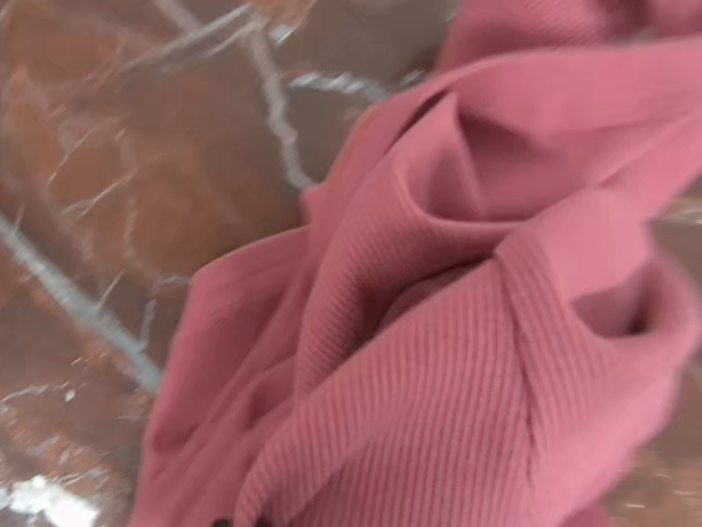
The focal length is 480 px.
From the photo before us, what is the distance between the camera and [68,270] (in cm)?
15.9

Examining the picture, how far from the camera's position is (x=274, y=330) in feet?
0.523

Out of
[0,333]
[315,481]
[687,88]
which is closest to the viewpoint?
[315,481]

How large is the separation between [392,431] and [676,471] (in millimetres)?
189

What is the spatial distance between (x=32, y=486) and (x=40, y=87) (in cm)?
13.7

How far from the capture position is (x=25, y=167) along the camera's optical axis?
15.8 cm

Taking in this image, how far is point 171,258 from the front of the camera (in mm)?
171

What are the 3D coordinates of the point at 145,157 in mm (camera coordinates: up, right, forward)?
(38, -79, 172)

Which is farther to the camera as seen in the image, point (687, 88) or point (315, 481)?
point (687, 88)

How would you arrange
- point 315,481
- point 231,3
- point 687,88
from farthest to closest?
point 231,3, point 687,88, point 315,481

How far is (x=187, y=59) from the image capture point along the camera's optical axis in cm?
18.2

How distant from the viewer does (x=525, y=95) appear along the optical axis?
0.148 m

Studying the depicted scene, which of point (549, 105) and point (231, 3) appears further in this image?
point (231, 3)

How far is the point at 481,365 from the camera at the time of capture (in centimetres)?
9.0

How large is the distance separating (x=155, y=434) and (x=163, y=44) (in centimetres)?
13.9

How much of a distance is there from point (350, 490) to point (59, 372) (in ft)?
0.408

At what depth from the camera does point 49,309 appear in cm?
15.5

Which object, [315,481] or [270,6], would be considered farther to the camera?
[270,6]

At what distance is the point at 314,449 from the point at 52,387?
0.122 m

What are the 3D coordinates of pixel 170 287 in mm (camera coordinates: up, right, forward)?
(-8, -68, 170)

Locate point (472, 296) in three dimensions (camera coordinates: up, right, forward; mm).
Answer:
(-6, 21, 94)

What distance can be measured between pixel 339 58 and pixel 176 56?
2.61 inches

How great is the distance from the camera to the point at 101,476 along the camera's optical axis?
0.507 feet
